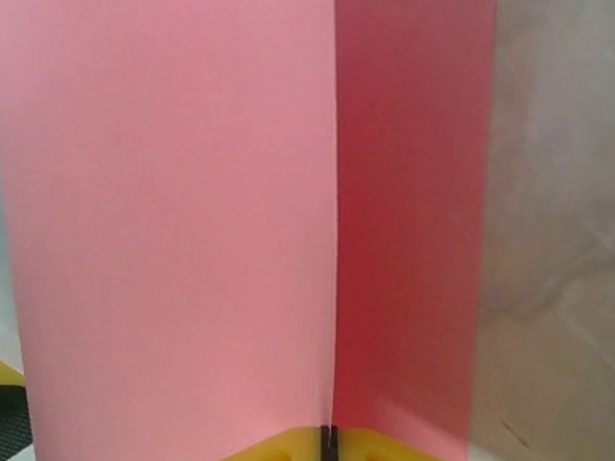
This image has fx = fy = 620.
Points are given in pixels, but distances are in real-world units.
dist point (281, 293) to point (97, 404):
6.2 centimetres
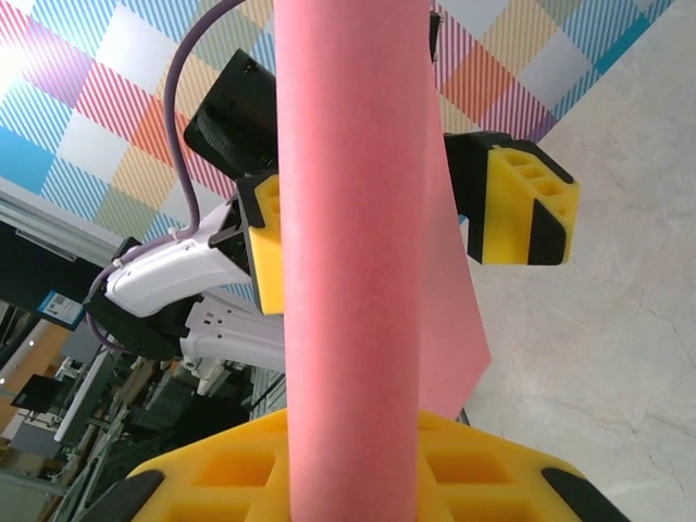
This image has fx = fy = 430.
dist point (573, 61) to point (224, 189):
57.6 centimetres
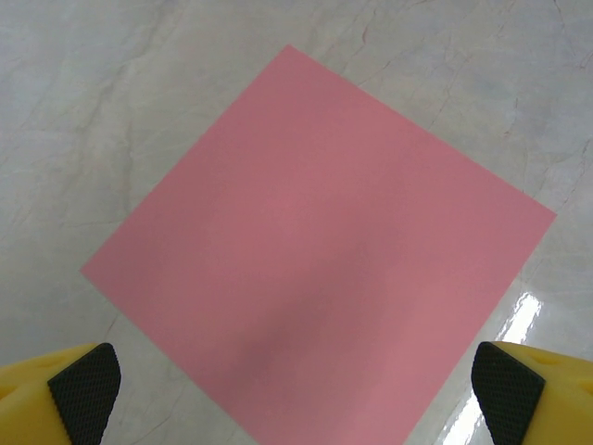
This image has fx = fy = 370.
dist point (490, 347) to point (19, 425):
9.6 centimetres
